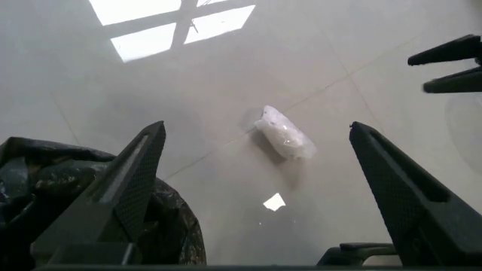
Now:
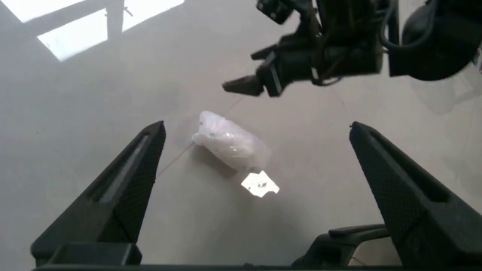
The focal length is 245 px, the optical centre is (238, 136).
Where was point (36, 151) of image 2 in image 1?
[147, 109]
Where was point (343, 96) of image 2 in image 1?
[385, 121]
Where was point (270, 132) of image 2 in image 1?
[316, 136]
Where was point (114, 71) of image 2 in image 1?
[208, 64]
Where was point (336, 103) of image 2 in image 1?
[377, 125]
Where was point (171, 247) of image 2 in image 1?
[224, 204]
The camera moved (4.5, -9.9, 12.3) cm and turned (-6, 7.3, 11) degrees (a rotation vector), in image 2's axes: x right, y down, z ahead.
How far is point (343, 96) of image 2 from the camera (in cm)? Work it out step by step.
In image 1: (385, 121)
Lens distortion: small
Corrected for the turn = (385, 121) rotated by (6, -7.3, -11) degrees = (340, 73)
Disparity in y = 73 − 96 = -23 px
Pixels from centre = 73 − 136 = -63 px
Depth = (focal length × move down − pixels from centre × move ahead) ÷ disparity = (245 × (-9.9) − (-63) × 12.3) ÷ (-23) = (-2425.5 − (-774.9)) ÷ (-23) = -1650.6 ÷ (-23) = 71.8 cm
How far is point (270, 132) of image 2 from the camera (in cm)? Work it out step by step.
In image 1: (316, 136)
Lens distortion: small
Corrected for the turn = (316, 136) rotated by (6, -7.3, -11) degrees = (280, 99)
Disparity in y = 99 − 132 = -33 px
Pixels from centre = 99 − 136 = -37 px
Depth = (focal length × move down − pixels from centre × move ahead) ÷ disparity = (245 × (-9.9) − (-37) × 12.3) ÷ (-33) = (-2425.5 − (-455.1)) ÷ (-33) = -1970.4 ÷ (-33) = 59.7 cm
